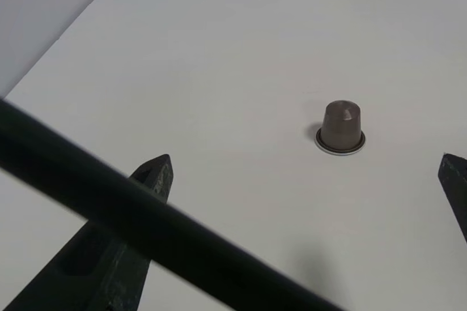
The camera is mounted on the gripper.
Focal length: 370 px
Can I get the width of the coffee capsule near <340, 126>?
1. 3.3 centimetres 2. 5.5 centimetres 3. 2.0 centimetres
1
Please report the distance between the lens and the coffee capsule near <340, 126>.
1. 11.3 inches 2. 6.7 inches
1
